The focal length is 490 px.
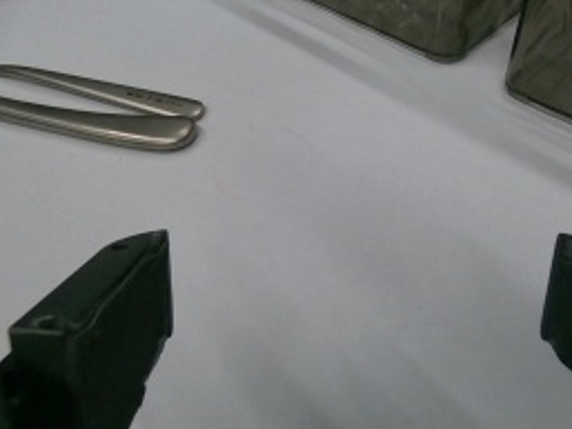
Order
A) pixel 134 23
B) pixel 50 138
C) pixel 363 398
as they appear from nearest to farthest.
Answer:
pixel 363 398
pixel 50 138
pixel 134 23

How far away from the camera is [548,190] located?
157 mm

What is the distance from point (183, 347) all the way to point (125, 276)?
75 mm

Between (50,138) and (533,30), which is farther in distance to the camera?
(50,138)

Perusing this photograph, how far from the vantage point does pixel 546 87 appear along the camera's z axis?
0.179m

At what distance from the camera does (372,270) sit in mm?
149

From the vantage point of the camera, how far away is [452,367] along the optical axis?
0.415ft

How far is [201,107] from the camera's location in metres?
0.211

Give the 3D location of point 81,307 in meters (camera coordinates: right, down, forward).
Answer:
(-0.028, 0.013, 0.066)

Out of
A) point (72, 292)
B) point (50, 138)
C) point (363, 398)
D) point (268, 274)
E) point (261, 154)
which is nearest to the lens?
point (72, 292)

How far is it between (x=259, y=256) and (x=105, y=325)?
93 mm

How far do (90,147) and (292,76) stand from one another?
0.303ft

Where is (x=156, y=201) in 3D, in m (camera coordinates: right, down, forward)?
(-0.048, -0.005, 0.182)

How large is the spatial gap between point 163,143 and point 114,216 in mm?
37

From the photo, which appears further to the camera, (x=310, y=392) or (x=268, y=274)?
(x=268, y=274)

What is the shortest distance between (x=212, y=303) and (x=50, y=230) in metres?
0.074

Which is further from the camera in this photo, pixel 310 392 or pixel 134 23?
pixel 134 23

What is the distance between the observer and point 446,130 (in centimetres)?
18.1

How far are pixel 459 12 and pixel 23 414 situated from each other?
19.8cm

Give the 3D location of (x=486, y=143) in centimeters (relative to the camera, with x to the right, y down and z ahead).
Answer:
(7.3, -2.6, 17.4)

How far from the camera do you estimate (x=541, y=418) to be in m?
0.115

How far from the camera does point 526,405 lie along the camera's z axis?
11.7cm

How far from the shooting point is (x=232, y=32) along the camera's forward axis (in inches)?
9.78
